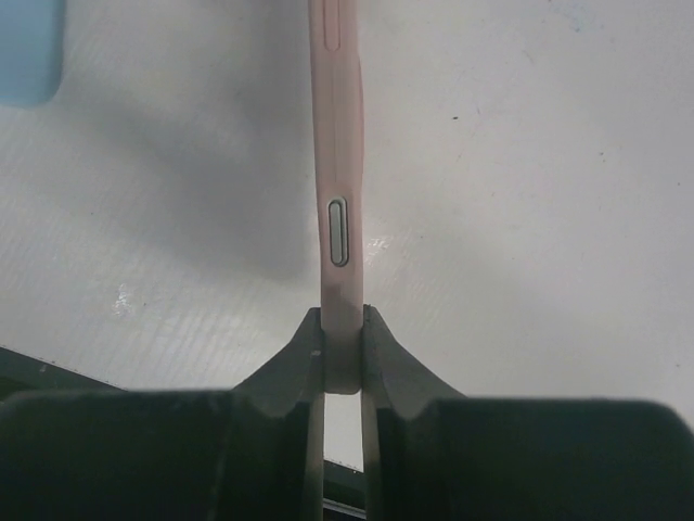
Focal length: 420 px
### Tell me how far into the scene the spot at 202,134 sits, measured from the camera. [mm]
194 mm

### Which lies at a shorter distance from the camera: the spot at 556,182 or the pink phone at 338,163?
The pink phone at 338,163

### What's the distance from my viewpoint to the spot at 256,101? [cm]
19.8 cm

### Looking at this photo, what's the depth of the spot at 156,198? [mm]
195 mm

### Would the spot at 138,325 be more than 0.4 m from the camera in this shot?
No

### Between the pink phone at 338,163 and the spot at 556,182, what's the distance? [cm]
20.5 cm

